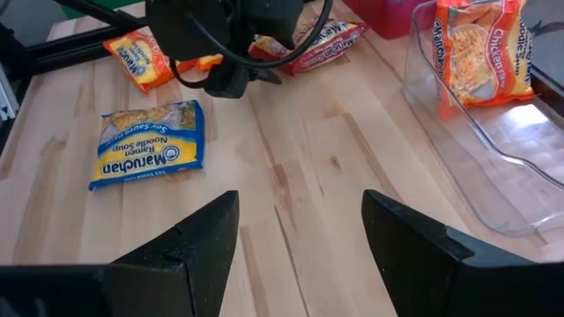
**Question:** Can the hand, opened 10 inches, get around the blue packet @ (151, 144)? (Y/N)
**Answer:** Y

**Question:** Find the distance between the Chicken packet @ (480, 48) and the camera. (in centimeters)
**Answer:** The camera is 32.8 centimeters from the Chicken packet @ (480, 48).

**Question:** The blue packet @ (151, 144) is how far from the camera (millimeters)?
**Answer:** 348 millimeters, roughly.

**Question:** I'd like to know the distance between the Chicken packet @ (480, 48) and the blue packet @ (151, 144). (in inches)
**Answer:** Approximately 15.9 inches.

